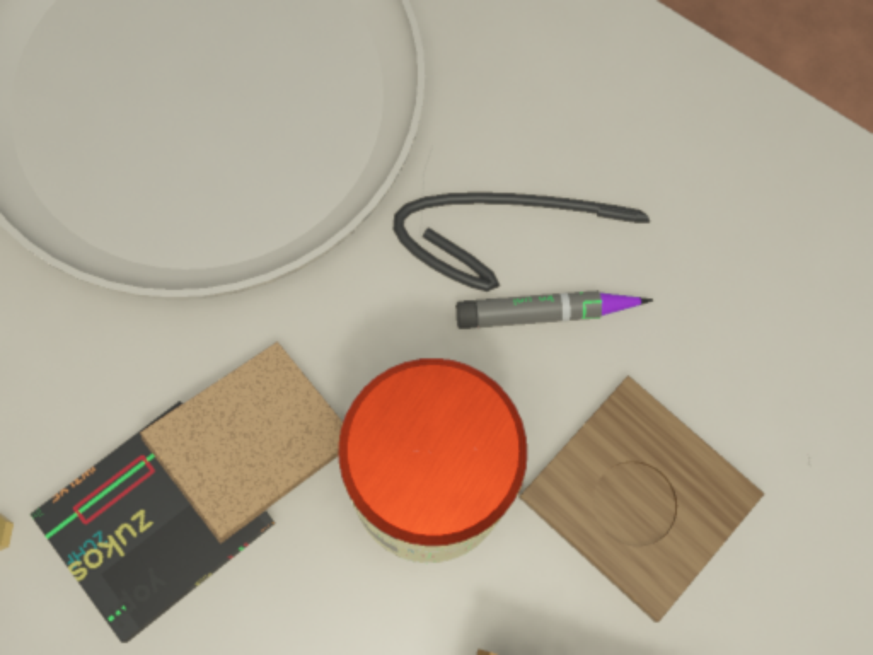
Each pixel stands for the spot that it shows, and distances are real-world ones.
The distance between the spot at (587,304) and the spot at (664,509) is 107 millimetres.
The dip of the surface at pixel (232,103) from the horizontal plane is 0°.
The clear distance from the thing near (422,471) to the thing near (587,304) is 42 millimetres.
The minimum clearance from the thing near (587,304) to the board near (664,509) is 32 millimetres.
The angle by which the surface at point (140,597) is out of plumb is 90°.
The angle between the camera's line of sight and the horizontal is 74°.
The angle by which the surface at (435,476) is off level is 0°.
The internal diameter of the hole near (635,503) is 41 millimetres.
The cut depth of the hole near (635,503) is 4 millimetres.
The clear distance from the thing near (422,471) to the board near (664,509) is 7 millimetres.
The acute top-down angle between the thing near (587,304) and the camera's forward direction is 81°.
